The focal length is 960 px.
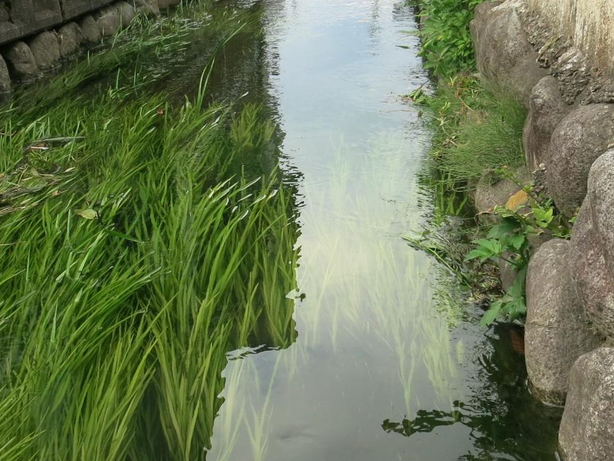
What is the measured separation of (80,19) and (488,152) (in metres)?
4.53

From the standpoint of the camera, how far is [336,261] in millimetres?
3914

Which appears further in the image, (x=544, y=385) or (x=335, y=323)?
(x=335, y=323)

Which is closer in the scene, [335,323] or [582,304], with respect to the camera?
[582,304]

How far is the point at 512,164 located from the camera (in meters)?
4.14

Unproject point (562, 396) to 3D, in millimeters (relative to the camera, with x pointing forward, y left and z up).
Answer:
(2762, -731, -474)

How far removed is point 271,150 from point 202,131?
40cm

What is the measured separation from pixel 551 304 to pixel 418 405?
1.66ft

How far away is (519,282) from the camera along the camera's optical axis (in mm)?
3289

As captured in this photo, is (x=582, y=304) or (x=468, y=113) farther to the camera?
(x=468, y=113)

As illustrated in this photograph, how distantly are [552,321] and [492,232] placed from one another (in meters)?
0.84

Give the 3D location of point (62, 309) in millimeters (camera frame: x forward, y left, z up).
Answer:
(2953, 742, -236)

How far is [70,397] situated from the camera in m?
2.57

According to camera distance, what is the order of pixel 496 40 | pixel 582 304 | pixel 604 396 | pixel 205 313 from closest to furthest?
pixel 604 396 → pixel 582 304 → pixel 205 313 → pixel 496 40

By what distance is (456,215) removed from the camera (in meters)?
4.29

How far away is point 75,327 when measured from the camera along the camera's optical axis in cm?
282

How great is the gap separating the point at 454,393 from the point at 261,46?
6041 millimetres

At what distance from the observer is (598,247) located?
2.49m

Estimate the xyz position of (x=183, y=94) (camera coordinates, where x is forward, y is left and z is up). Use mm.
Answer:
(6431, 828, 919)

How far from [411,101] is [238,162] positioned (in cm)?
182

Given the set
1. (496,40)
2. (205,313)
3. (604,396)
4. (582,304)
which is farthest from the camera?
(496,40)

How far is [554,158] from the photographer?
312 cm

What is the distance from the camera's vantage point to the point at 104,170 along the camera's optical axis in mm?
4321
